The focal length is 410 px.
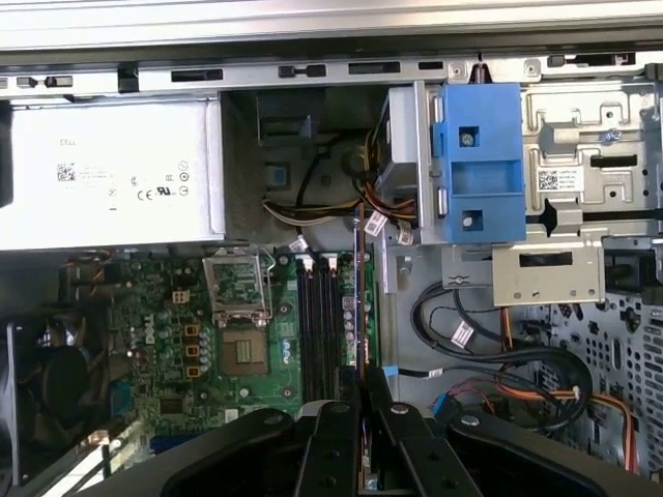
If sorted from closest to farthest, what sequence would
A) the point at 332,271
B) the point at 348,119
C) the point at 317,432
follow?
the point at 317,432, the point at 348,119, the point at 332,271

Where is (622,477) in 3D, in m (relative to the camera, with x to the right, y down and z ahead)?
(0.056, 0.044, 0.079)

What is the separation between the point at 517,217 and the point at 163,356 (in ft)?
0.997

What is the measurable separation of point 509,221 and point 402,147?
6.7 cm

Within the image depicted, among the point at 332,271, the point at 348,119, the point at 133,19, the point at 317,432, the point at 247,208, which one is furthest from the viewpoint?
the point at 332,271

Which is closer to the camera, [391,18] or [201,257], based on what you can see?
[391,18]

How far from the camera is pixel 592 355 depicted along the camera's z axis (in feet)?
0.962

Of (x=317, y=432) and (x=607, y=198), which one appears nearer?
(x=317, y=432)

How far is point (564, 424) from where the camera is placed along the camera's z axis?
0.276 m

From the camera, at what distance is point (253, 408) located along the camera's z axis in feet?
1.197

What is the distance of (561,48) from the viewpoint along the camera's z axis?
208mm

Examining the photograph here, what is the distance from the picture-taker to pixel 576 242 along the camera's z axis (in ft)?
0.714

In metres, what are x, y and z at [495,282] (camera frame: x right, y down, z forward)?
(0.087, 0.016, 0.218)

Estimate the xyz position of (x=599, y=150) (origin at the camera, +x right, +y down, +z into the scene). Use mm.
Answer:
(143, -55, 217)

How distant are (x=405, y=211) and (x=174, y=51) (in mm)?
205

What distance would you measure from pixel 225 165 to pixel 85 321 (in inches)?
6.49

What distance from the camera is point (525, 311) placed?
0.372 meters

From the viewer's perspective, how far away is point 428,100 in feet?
0.713

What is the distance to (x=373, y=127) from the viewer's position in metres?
0.340

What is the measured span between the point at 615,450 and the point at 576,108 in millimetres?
221

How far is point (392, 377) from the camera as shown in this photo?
1.230ft

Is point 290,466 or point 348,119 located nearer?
point 290,466

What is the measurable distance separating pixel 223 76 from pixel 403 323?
25.9 cm
